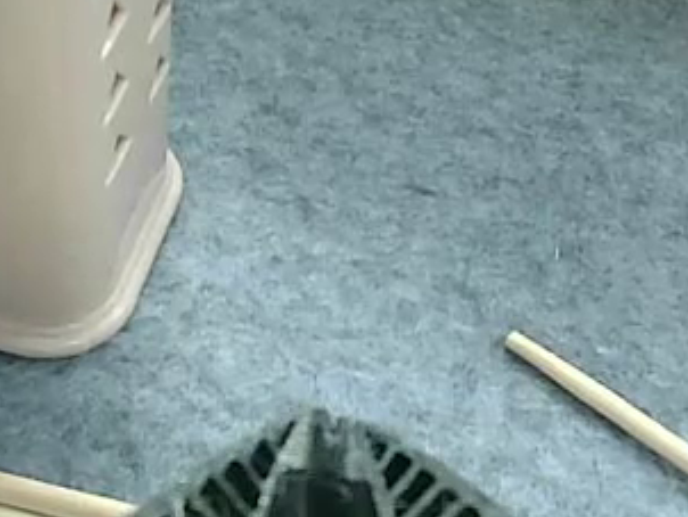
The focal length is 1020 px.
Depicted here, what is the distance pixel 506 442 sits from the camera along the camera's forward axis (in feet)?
0.750

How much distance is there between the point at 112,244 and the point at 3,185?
0.035 m

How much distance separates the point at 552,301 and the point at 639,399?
3.3 centimetres

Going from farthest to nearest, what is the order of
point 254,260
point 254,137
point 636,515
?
point 254,137, point 254,260, point 636,515

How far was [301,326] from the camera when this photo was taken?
0.795ft

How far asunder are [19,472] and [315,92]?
14.0cm

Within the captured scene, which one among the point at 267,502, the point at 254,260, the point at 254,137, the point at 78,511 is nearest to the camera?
the point at 267,502

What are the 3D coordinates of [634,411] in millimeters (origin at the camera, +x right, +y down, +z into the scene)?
(67, 35, 233)

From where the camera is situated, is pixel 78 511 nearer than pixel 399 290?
Yes

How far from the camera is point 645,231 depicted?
280 millimetres

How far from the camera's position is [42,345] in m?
0.226

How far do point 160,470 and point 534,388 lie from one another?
8.7 centimetres

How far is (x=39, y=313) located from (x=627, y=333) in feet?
0.458

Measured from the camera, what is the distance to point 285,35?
0.316m

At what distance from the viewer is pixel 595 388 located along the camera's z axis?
0.237 metres

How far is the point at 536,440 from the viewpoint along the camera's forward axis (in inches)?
9.06

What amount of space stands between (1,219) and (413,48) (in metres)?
0.159

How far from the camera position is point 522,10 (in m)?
0.343

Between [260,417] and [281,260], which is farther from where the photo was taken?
[281,260]

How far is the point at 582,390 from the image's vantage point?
0.238 m

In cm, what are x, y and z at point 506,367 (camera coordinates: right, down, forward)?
(3.9, 2.6, 24.2)

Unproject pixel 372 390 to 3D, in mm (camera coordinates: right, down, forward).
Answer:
(6, 30, 233)

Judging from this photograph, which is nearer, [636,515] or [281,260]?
[636,515]
